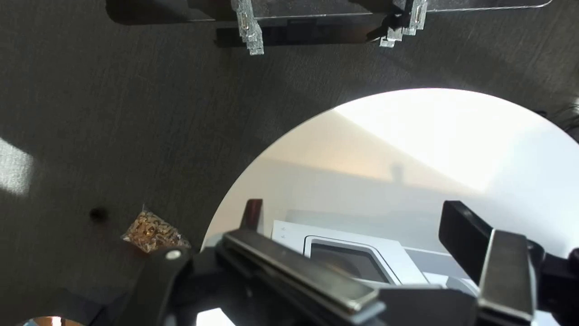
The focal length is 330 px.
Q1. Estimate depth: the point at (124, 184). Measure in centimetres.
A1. Somewhere near 146.4 cm.

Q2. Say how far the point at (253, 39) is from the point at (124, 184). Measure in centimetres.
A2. I'd say 121.5 cm.

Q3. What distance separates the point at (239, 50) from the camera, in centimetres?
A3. Depth: 134.3 cm.

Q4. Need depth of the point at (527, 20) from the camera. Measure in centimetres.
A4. That's 136.0 cm.

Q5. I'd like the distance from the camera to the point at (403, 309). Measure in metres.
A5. 0.074 m, roughly.

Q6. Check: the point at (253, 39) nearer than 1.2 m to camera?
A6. yes

